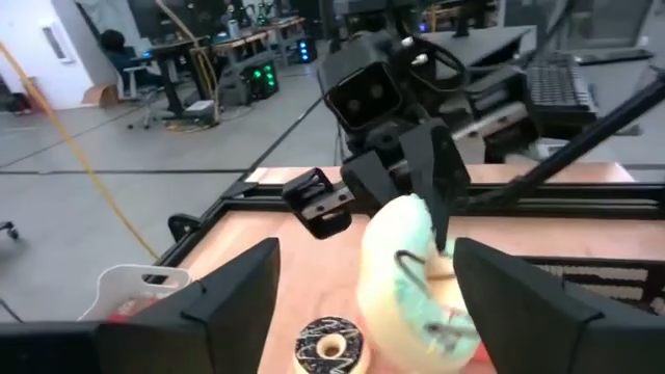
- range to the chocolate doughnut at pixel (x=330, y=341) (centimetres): 35.7
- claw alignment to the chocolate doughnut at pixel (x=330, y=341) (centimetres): left by 1.5, down by 21.7
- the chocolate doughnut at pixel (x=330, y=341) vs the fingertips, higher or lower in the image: lower
